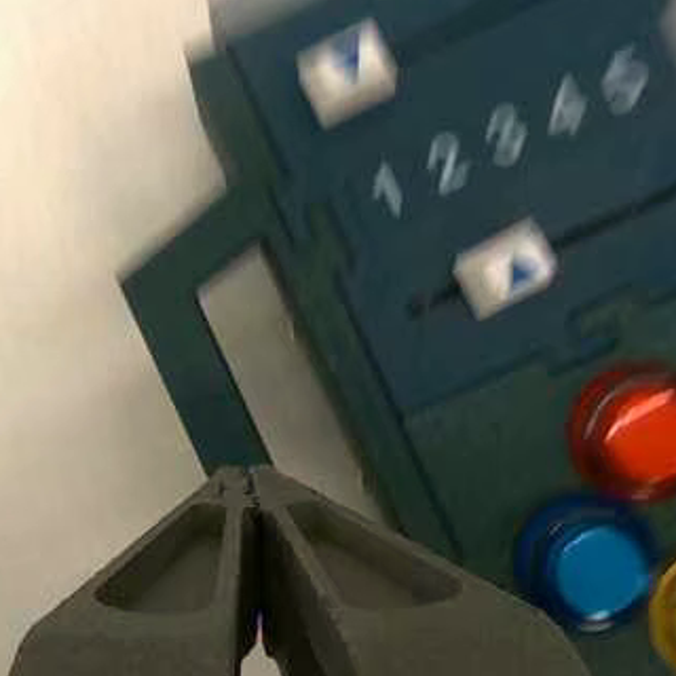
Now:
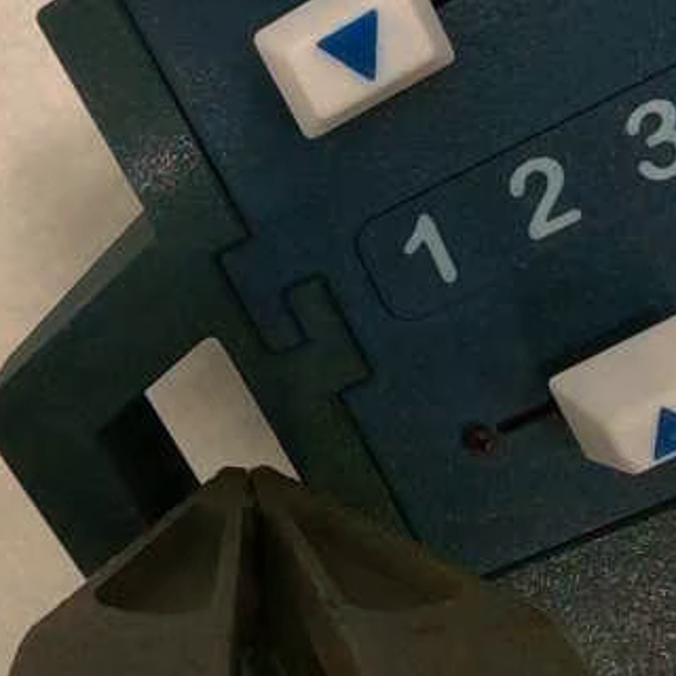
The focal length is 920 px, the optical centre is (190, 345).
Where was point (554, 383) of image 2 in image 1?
[456, 263]
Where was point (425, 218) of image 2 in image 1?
[384, 169]
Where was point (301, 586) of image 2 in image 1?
on the gripper
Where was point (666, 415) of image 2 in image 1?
[513, 263]
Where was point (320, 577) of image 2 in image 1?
on the gripper
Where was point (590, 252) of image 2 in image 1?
[473, 196]
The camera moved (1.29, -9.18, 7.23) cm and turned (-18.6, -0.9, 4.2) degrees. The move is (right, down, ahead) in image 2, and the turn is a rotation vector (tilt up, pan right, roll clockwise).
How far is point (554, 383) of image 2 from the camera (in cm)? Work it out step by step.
In image 1: (456, 263)
Lens distortion: small
Corrected for the turn = (456, 263) rotated by (18.6, 0.9, -4.2) degrees = (478, -83)
Disparity in y = -83 - 383 = -466 px
Pixels from centre = -83 - 345 = -428 px
Depth = (focal length × move down - pixels from centre × move ahead) / disparity = (920 × (-9.18) - (-428) × 7.23) / (-466) = (-8445.6 - (-3094.44)) / (-466) = -5351.16 / (-466) = 11.5 cm
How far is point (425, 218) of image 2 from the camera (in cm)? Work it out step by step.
In image 1: (384, 169)
Lens distortion: small
Corrected for the turn = (384, 169) rotated by (18.6, 0.9, -4.2) degrees = (398, -192)
Disparity in y = -192 - 218 = -410 px
Pixels from centre = -192 - 345 = -537 px
Depth = (focal length × move down - pixels from centre × move ahead) / disparity = (920 × (-9.18) - (-537) × 7.23) / (-410) = (-8445.6 - (-3882.51)) / (-410) = -4563.09 / (-410) = 11.1 cm
